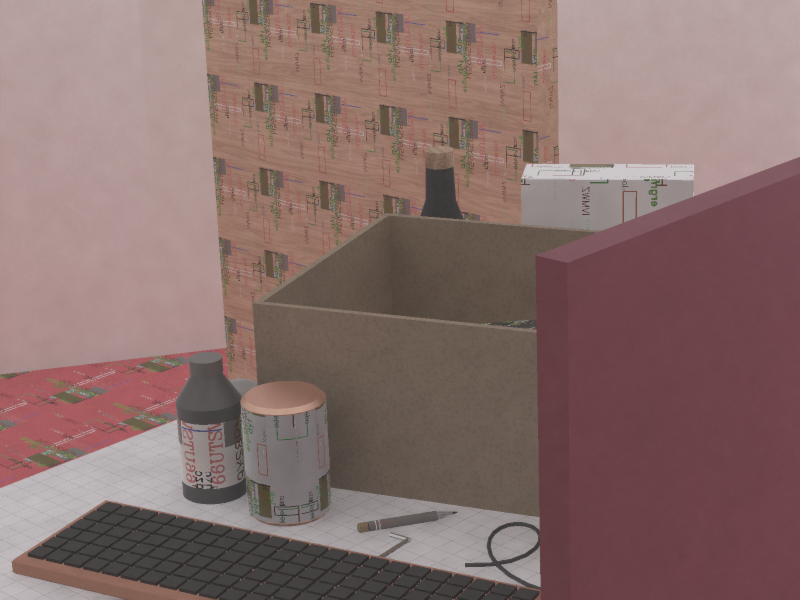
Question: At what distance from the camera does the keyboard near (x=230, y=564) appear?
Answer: 1.53 m

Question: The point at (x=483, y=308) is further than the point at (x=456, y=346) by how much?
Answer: 0.31 m

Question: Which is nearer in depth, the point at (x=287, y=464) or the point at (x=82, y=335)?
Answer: the point at (x=287, y=464)

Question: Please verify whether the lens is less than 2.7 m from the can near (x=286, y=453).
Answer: yes

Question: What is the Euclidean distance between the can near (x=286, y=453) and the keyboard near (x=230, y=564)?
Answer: 0.12 m

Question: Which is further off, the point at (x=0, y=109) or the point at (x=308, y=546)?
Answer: the point at (x=0, y=109)

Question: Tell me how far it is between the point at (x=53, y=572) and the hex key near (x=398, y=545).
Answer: 0.29 m

